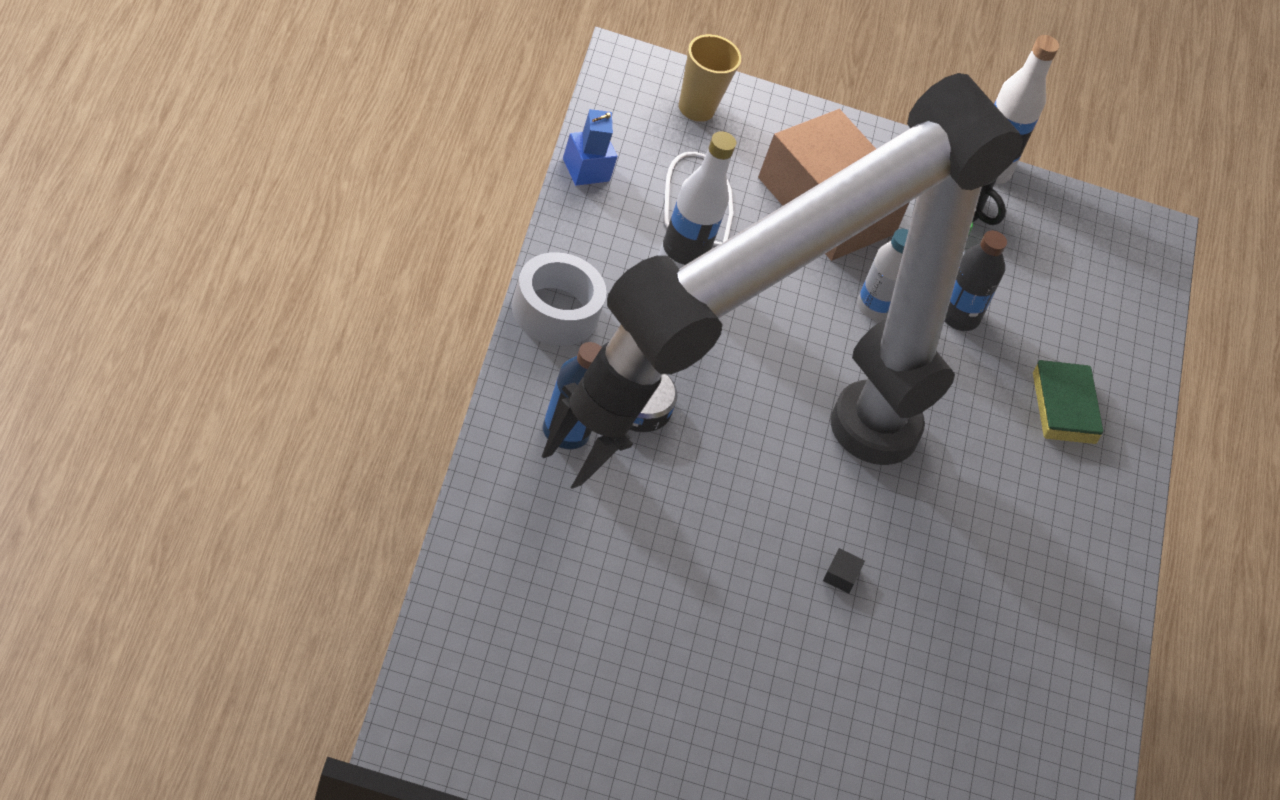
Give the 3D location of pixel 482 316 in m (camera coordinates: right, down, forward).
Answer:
(-0.237, -0.126, 4.325)

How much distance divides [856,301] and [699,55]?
1.296 ft

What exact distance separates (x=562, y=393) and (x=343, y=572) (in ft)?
2.587

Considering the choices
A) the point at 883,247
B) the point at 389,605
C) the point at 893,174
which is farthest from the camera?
the point at 389,605

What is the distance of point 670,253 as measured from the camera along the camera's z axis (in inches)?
138.93

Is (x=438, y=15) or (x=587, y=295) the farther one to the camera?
(x=438, y=15)

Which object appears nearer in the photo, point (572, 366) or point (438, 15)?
point (572, 366)

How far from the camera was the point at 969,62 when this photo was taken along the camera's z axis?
194.31 inches

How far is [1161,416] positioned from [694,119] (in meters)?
0.714

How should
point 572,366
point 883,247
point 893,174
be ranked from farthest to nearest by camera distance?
point 883,247
point 572,366
point 893,174

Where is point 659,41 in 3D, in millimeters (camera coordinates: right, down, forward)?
(32, -597, 4794)

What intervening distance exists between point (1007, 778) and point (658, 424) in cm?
58.3

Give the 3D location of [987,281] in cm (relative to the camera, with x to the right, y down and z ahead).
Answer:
(42.9, -14.6, 355.1)

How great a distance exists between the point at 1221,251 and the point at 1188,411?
37.7 centimetres

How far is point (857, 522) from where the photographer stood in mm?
3387

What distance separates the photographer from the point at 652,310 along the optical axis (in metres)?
2.927

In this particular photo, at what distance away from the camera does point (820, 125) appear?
3678mm

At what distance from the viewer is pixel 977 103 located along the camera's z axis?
2999 mm

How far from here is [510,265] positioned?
440.2 centimetres

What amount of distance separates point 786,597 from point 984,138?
2.033 feet

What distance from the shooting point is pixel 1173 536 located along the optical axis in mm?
4358

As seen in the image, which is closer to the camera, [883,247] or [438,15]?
[883,247]

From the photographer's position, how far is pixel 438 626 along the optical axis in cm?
316.1
